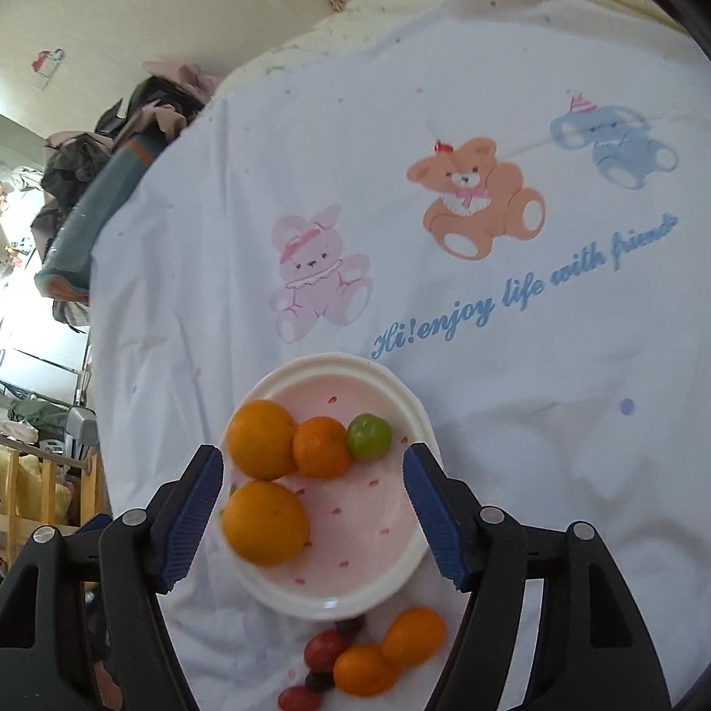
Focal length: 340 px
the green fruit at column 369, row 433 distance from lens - 213 millimetres
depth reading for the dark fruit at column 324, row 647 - 172 millimetres
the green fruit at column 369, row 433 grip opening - 30 millimetres
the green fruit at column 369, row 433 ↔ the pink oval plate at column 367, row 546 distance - 81 millimetres
